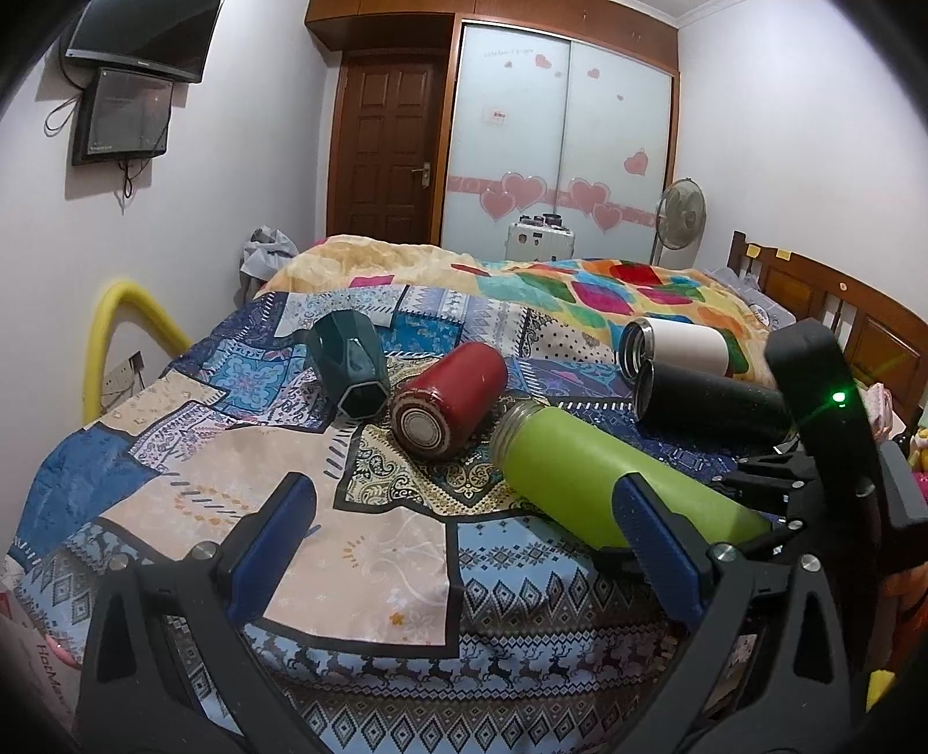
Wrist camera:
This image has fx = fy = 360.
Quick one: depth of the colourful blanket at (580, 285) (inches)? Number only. 34.7
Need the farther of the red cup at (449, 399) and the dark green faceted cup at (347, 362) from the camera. dark green faceted cup
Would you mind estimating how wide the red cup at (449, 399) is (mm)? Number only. 58
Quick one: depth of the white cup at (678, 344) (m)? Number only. 0.352
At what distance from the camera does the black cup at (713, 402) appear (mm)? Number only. 273
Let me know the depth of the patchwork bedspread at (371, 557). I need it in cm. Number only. 17.3
